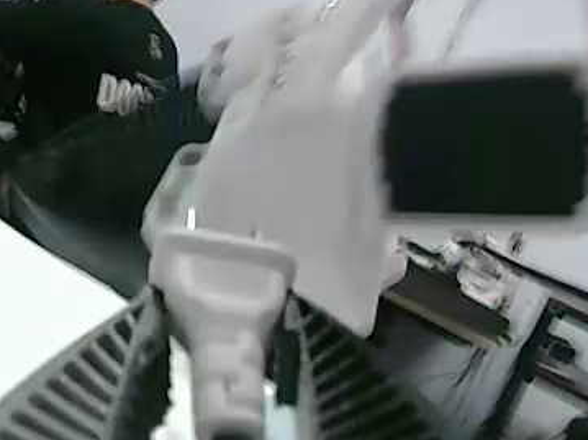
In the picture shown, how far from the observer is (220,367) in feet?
0.38

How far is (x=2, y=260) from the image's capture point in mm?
660

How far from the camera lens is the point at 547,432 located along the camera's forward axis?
2227 millimetres

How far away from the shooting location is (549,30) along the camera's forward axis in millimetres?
2279

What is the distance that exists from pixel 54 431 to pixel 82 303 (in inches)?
22.90

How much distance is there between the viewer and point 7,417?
9.2cm

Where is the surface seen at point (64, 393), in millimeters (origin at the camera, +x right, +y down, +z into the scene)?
(-30, 23, 98)

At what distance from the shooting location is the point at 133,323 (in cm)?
11.5

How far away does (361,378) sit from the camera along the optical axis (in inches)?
4.11

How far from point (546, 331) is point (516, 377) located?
148mm

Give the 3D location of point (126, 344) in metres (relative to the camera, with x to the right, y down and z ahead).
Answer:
(-0.025, 0.018, 0.109)

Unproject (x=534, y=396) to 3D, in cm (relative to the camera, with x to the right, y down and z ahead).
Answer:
(68.8, 50.4, 224.3)

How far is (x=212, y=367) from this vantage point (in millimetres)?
114

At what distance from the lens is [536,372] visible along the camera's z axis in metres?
2.10
